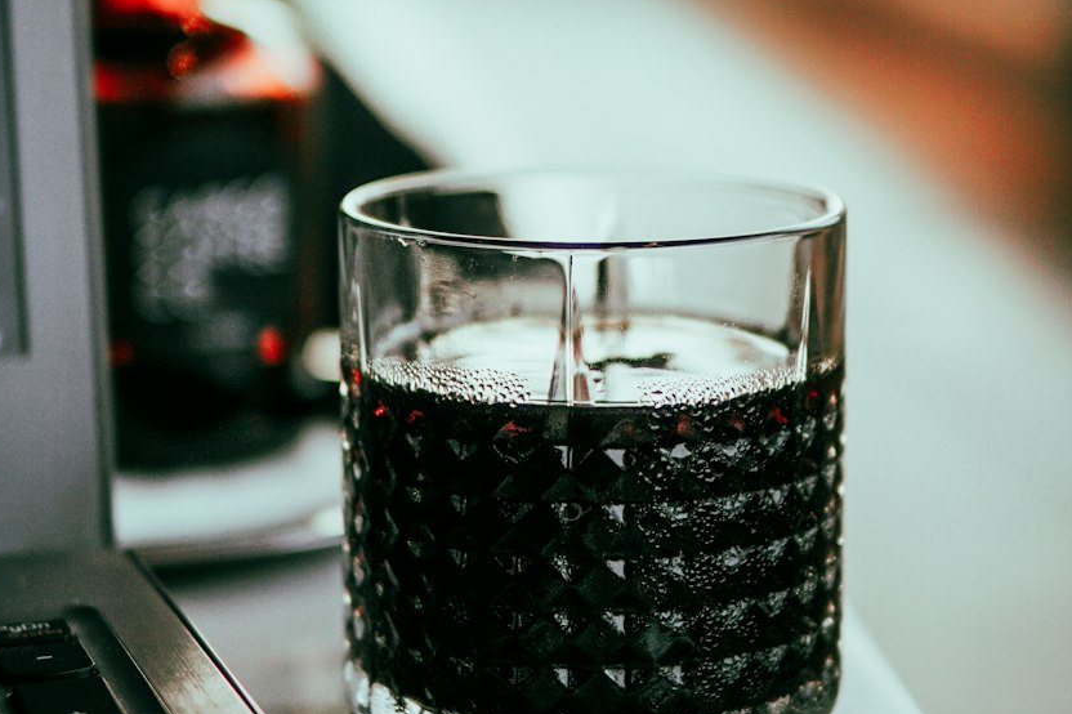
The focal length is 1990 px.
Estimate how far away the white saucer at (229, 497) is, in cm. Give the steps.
Opposite edges: (113, 516), (340, 478)
True span ≈ 5.2 cm
Span in the image = √((340 - 113)² + (516 - 478)²) = 230 px
Depth = focal length × true span / span in the image = 1990 × 5.2 / 230 = 45.0 cm
